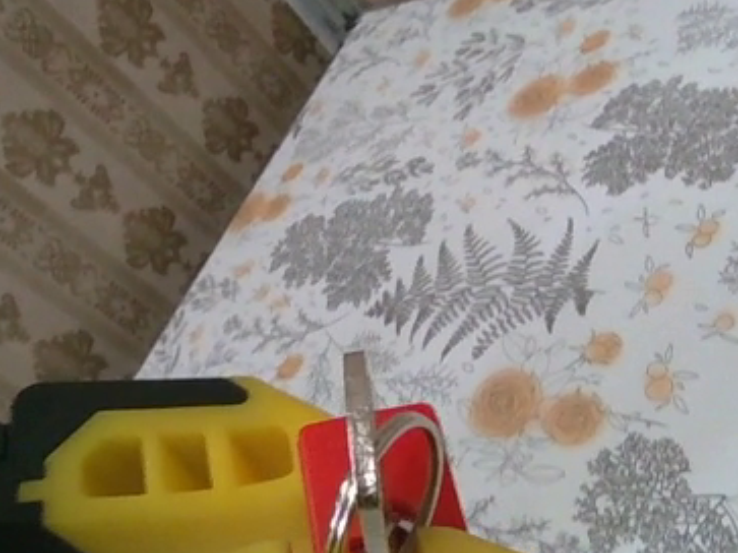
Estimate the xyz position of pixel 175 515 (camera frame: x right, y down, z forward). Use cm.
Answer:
(-3.1, 3.8, 12.5)

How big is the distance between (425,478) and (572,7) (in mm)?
557

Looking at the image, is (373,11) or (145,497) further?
(373,11)

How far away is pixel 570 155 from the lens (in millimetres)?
498

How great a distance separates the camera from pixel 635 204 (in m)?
0.443

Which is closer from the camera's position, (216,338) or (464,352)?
(464,352)

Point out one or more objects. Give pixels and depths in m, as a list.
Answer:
- key (362, 440): 0.084 m

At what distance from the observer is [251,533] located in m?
0.132

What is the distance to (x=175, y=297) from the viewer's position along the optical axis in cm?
77.1

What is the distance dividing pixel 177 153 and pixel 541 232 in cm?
42.0

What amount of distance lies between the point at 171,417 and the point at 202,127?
26.81 inches

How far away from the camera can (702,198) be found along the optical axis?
0.419 meters

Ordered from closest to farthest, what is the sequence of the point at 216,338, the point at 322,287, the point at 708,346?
the point at 708,346 → the point at 322,287 → the point at 216,338

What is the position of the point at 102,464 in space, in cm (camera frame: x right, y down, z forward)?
(-4.5, 3.1, 13.1)

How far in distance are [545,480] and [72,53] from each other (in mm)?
549

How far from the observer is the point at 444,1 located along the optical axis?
2.364 feet

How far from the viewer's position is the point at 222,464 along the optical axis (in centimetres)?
13.3

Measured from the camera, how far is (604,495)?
35.4 centimetres
